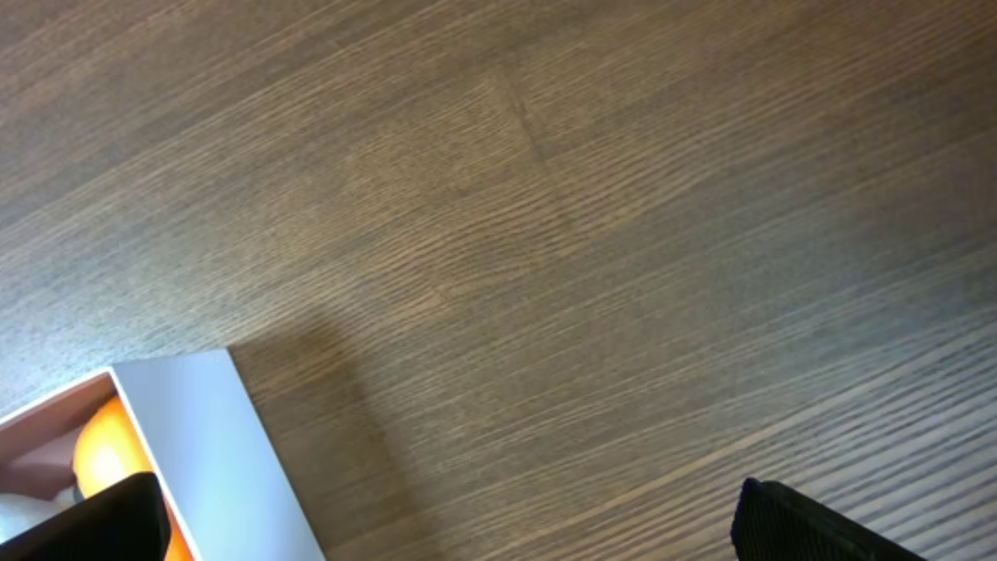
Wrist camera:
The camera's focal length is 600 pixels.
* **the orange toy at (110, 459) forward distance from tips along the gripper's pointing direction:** 126 millimetres
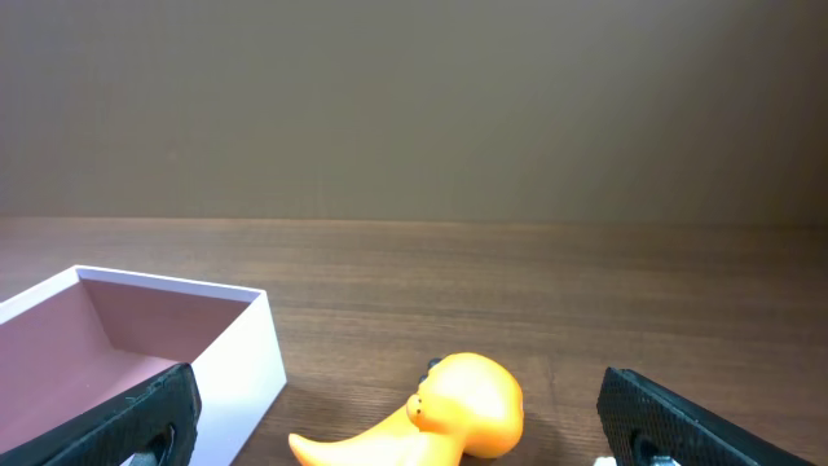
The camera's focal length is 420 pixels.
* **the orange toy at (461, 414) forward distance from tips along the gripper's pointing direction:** 108 millimetres
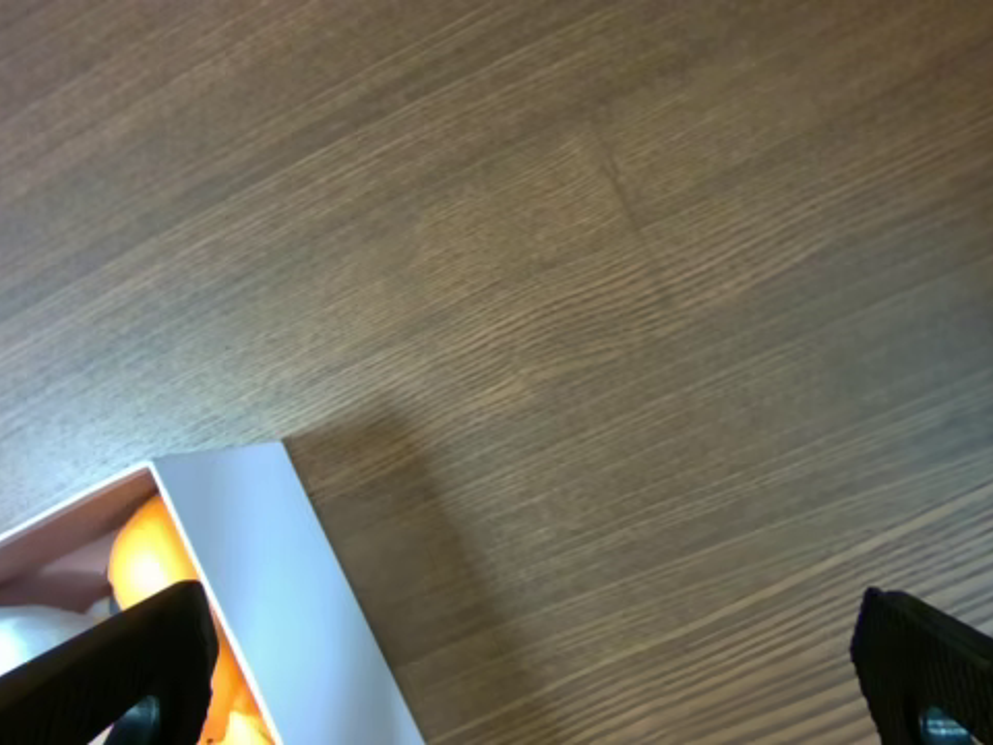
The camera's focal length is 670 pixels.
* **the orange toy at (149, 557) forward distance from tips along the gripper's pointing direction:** 128 millimetres
